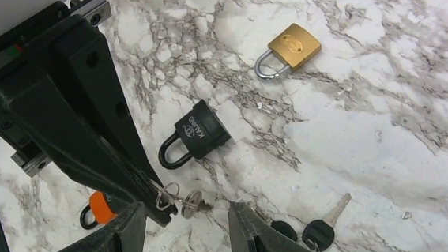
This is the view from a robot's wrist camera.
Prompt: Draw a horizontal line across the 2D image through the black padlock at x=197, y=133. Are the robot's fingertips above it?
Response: no

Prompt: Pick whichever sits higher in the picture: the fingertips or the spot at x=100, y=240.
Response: the fingertips

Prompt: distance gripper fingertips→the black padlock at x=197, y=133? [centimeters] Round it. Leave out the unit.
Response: 21

